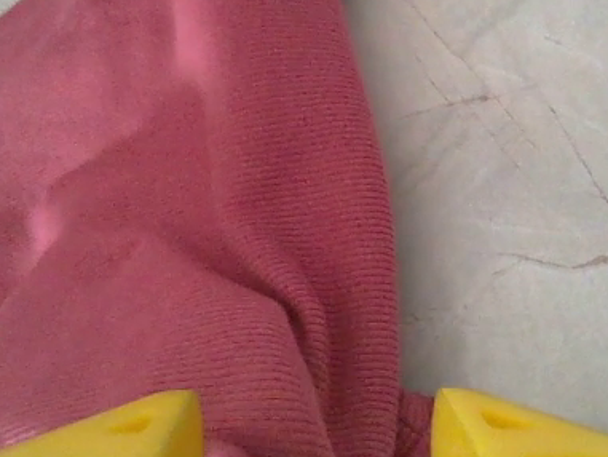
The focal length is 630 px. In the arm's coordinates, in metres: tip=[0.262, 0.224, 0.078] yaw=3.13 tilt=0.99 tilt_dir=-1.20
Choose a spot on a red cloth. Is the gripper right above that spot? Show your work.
Red cloth: pixel (179, 211)
Spot straight below the gripper: (460, 440)
Offset right in the image ~ -0.062 m
Offset up in the image ~ 0.058 m
Image right, in the arm's axes = (cos(yaw), sin(yaw)) = (cos(3.13), sin(3.13)) = (-1.000, 0.012)
Image up, in the arm's axes = (-sin(yaw), cos(yaw)) = (-0.012, -1.000)
Move = offset right * image right + offset up * image up = -0.062 * (-1.000, 0.012) + 0.058 * (-0.012, -1.000) = (0.061, -0.059) m
Goal = tip + move = (0.262, 0.224) + (0.061, -0.059) = (0.323, 0.165) m
Distance to move = sqrt(0.061**2 + (-0.059)**2) = 0.085 m
Lined up (within 0.02 m)? 0.085 >= 0.02, so no
